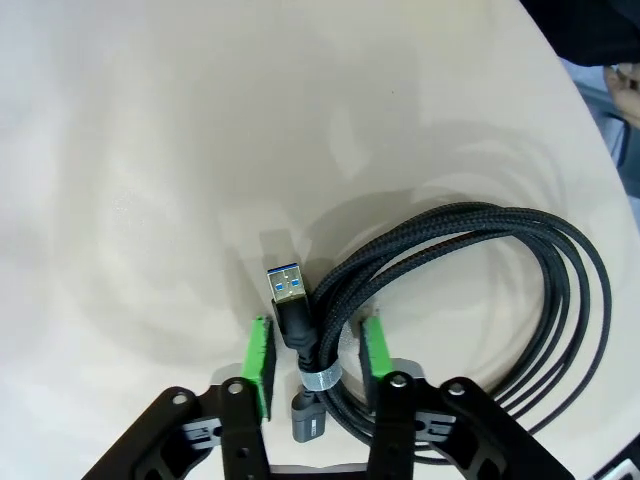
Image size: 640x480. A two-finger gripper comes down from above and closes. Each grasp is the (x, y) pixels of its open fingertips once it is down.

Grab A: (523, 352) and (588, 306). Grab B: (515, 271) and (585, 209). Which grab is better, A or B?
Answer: B

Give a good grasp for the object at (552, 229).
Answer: [[504, 264], [552, 181]]

